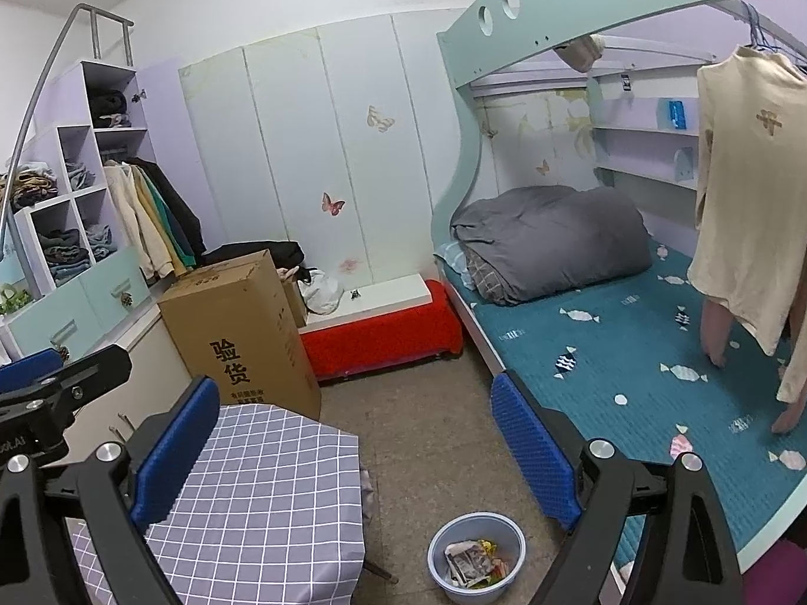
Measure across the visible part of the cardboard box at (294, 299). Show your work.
Physical size ≈ 23.8 cm
Endpoints: (289, 280), (303, 326)
Size in pixels = sqrt((303 - 289)^2 + (326 - 280)^2) = 48 px
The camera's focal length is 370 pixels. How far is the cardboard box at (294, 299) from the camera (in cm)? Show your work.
Depth = focal length * physical size / size in pixels = 370 * 23.8 / 48 = 183.5 cm
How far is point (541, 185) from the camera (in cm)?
185.9
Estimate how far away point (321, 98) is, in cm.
170.3
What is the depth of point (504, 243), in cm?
140.2
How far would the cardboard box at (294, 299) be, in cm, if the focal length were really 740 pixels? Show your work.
Depth = focal length * physical size / size in pixels = 740 * 23.8 / 48 = 366.9 cm
